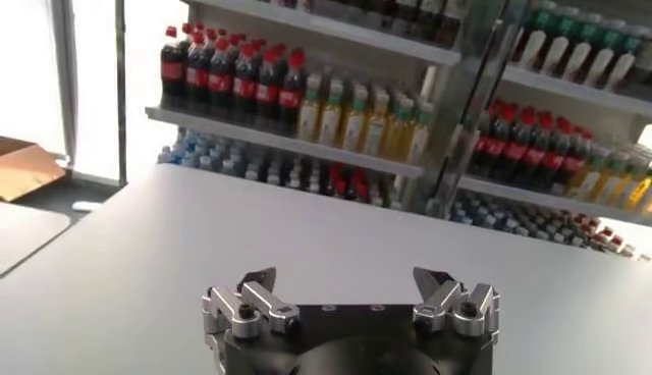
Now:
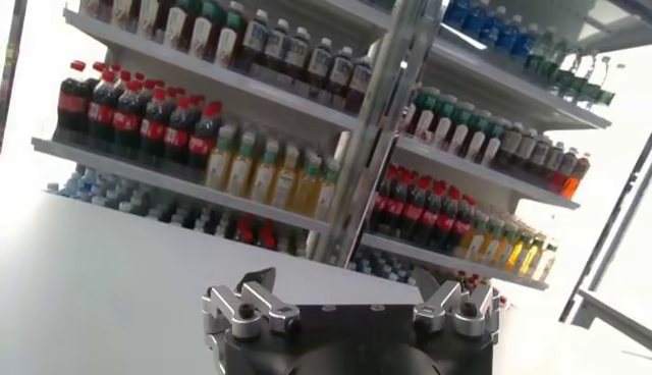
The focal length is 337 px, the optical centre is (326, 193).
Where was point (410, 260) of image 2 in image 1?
[506, 201]
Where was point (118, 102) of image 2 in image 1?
[211, 64]
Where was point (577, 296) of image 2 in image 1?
out of view
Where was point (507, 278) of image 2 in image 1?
[623, 218]
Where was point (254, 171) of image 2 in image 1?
[344, 120]
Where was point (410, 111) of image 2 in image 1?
[516, 34]
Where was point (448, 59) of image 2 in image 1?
out of view
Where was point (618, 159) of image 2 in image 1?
out of view
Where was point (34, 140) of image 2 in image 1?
[146, 109]
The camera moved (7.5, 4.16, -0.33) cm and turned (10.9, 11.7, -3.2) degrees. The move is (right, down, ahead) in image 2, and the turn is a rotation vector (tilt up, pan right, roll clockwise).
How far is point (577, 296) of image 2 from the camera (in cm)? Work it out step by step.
Match in image 1: out of view, so can't triangulate
Depth ≈ 130.2 cm
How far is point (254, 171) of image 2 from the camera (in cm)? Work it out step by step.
Match in image 1: (344, 120)
Lens distortion: small
Without the rotation = (344, 120) rotated by (-10.9, -11.7, 3.2) degrees = (277, 184)
Parallax in x = 277 − 254 = 23 px
Pixels from centre = 277 − 326 = -49 px
Depth = (focal length × move right − pixels from centre × move ahead) / parallax = (337 × 7.5 − (-49) × (-0.33)) / 23 = (2527.5 − 16.17) / 23 = 2511.33 / 23 = 109.2 cm
